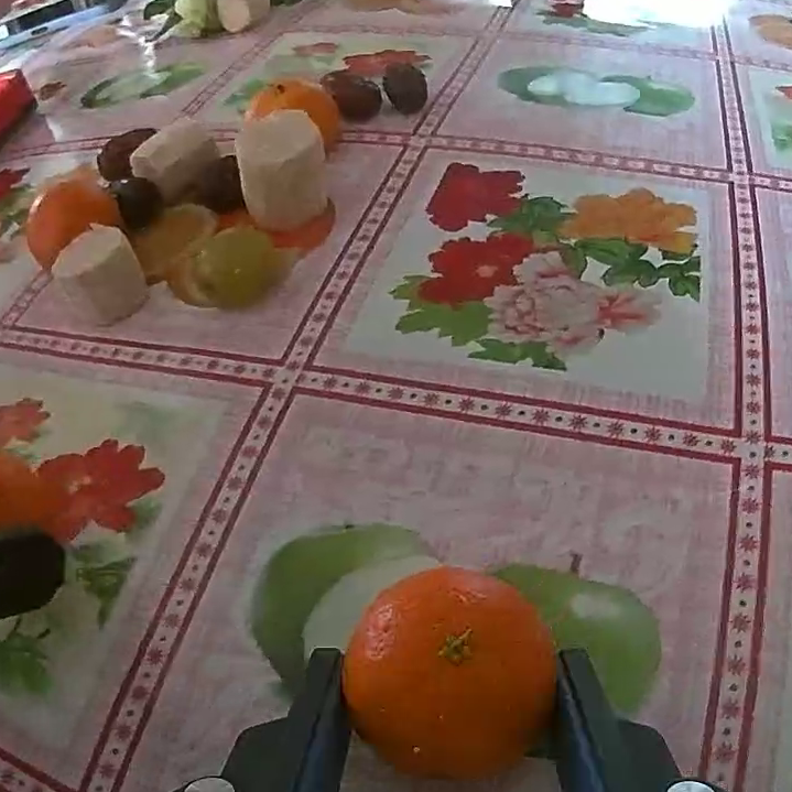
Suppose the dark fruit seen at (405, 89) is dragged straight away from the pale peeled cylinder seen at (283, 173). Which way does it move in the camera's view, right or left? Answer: Right
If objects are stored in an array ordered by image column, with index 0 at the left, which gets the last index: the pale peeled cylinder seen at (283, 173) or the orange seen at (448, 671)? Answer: The orange
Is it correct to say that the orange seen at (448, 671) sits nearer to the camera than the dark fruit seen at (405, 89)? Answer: Yes
